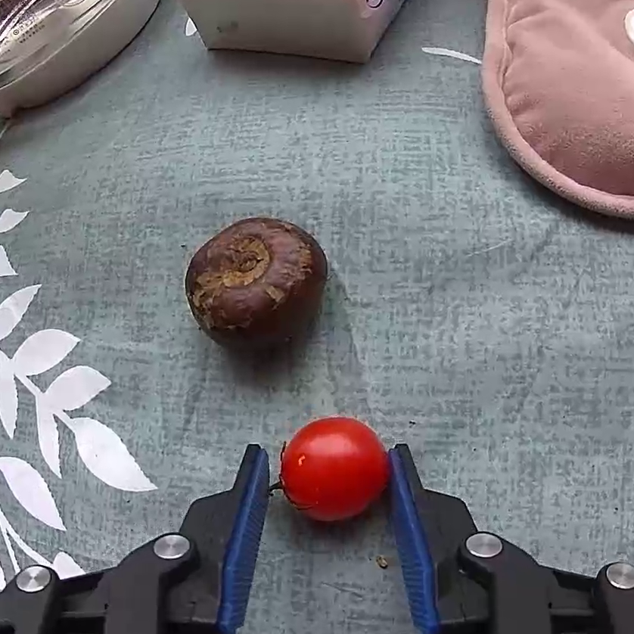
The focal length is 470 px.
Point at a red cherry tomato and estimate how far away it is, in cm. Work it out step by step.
Position in the image: (334, 463)
Edge pixels: (295, 506), (371, 430)
Span in the image = √((371 − 295)² + (506 − 430)²) = 107 px
Physical span ≈ 2.7 cm
Distance from the camera = focal length × physical span / span in the image = 470 × 2.7 / 107 = 11.9 cm
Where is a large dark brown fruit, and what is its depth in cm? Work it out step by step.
Position in the image: (254, 282)
Edge pixels: (238, 349), (270, 218)
Span in the image = √((270 − 238)² + (349 − 218)²) = 135 px
Physical span ≈ 4.0 cm
Distance from the camera = focal length × physical span / span in the image = 470 × 4.0 / 135 = 13.9 cm
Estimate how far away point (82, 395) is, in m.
0.154
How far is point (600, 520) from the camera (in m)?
0.108
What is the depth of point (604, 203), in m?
0.123
